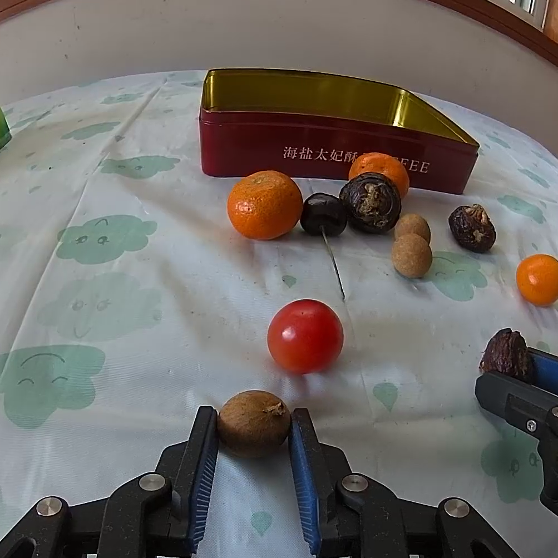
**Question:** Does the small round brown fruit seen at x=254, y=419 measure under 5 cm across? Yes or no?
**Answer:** yes

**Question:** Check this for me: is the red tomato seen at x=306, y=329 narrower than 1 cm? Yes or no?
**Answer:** no

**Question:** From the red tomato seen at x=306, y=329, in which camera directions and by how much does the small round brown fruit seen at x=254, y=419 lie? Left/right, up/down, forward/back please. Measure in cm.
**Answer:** left 2.0 cm, down 2.9 cm, back 2.0 cm

